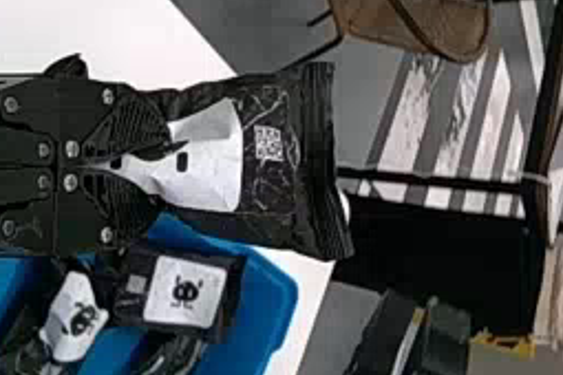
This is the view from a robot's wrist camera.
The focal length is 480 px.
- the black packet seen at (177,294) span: 113 mm
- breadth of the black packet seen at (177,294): 69 mm
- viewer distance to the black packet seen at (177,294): 427 mm
